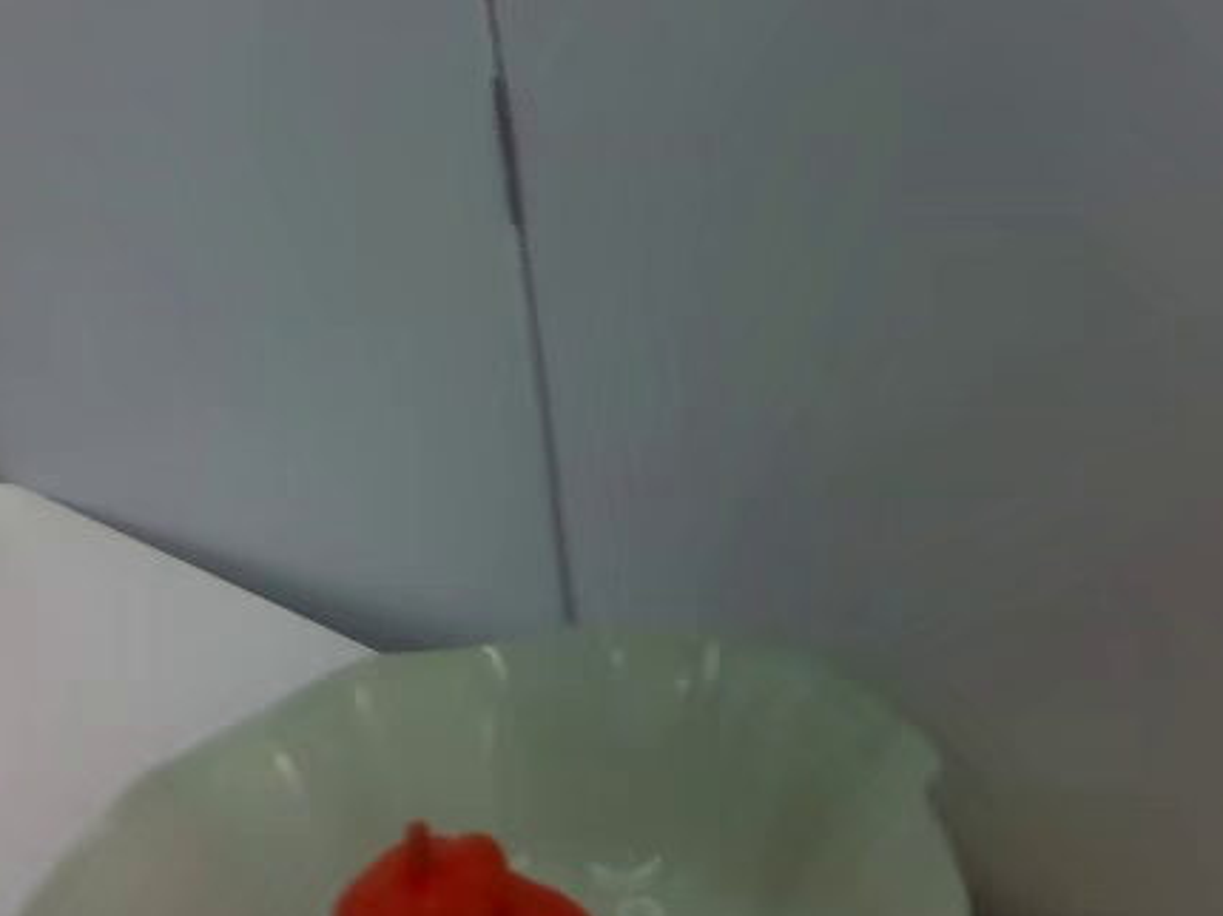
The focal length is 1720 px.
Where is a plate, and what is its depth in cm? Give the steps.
Location: (749, 726)
Edge pixels: (132, 790), (931, 790)
Span in the image = 931 - 132 = 799 px
Real span ≈ 20.0 cm
Depth = focal length * real span / span in the image = 1720 * 20.0 / 799 = 43.1 cm
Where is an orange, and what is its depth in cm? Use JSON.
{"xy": [465, 903], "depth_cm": 34.6}
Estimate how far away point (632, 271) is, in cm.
49.5
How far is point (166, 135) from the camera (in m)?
0.637
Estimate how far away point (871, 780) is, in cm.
43.6
